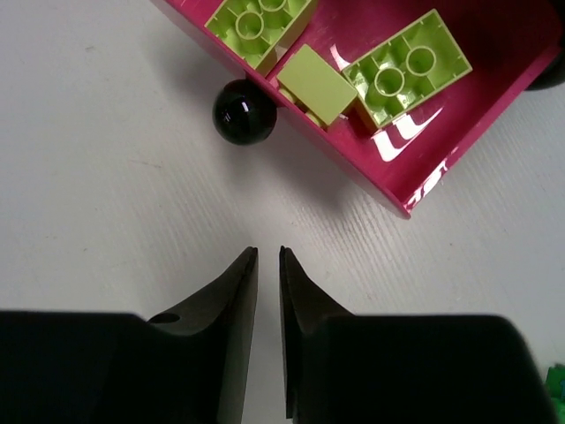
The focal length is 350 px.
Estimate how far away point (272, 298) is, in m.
0.241
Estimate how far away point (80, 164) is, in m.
0.244
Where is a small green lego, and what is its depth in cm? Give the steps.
Position in the image: (309, 81)
Endpoints: (287, 62), (343, 112)
Apparent size = sqrt((343 - 287)^2 + (112 - 62)^2) = 75 px
Real size ≈ 3.2 cm
Depth = focal length * real size / apparent size = 350 * 3.2 / 75 = 14.9 cm
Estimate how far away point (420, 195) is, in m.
0.144
